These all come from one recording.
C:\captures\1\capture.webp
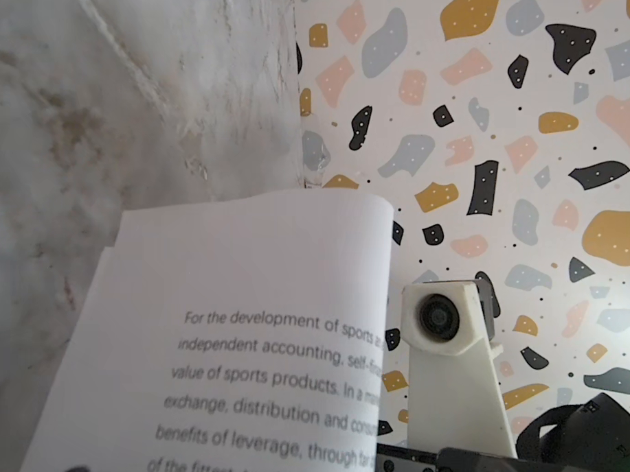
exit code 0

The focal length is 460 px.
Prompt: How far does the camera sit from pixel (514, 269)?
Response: 0.494 m

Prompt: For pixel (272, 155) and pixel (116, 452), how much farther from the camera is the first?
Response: 0.229 m

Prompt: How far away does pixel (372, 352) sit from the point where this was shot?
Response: 0.095 m

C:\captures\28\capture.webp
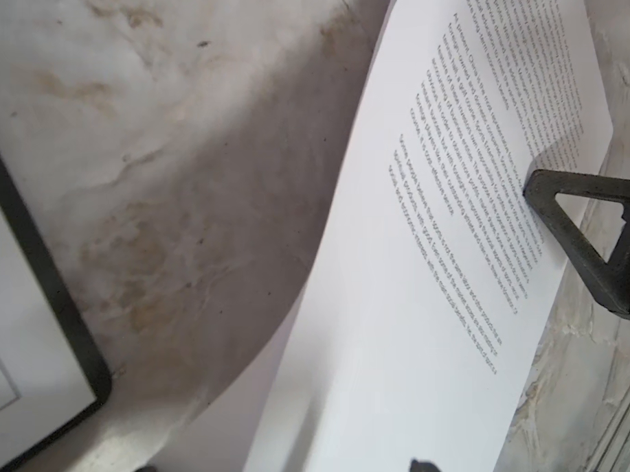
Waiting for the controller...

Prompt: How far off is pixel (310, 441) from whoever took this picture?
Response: 0.146 m

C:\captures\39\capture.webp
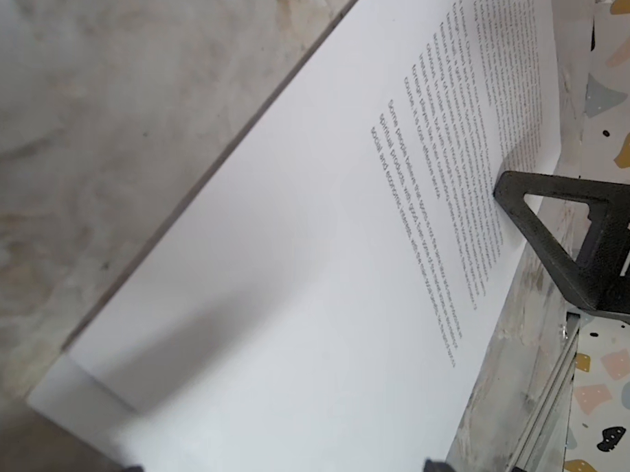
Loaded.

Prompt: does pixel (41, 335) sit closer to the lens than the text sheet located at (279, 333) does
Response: yes

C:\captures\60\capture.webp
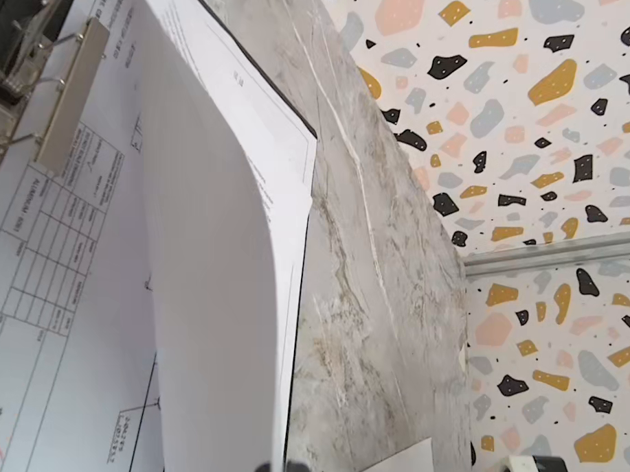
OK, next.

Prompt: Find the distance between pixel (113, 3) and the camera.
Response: 0.227 m

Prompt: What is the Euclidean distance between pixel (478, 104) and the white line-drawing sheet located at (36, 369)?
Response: 0.570 m

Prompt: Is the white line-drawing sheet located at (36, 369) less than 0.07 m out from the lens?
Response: no

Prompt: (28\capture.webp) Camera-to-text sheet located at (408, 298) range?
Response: 0.180 m

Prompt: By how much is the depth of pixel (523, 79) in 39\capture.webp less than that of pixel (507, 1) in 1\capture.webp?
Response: 0.168 m

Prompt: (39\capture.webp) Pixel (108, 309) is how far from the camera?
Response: 0.087 m

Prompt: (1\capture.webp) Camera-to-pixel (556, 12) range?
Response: 0.427 m

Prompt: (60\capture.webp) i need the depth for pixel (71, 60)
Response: 0.197 m

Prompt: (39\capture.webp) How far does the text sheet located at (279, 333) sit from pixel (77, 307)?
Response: 0.058 m

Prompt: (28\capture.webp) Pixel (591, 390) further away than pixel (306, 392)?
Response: yes

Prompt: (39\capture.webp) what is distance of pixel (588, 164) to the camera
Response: 0.482 m

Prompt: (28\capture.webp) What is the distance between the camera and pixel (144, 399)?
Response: 0.111 m

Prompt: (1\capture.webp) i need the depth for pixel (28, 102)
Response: 0.110 m

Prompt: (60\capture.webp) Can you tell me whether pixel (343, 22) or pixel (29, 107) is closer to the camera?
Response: pixel (29, 107)

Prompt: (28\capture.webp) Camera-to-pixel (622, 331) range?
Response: 0.400 m

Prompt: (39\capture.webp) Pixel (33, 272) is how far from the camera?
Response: 0.075 m

